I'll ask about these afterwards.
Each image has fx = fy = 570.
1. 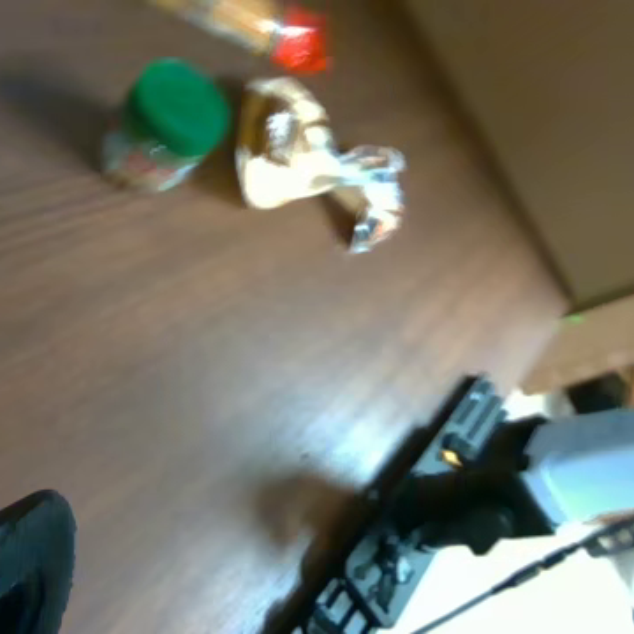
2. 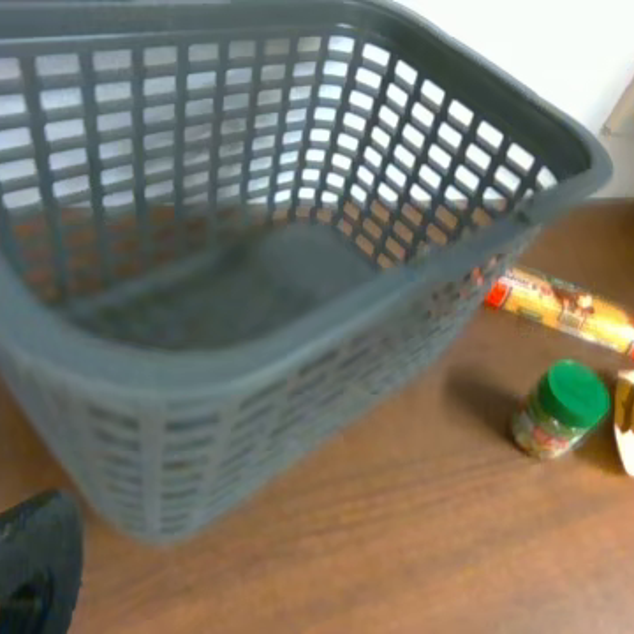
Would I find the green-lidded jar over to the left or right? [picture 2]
right
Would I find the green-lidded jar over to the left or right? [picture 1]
left
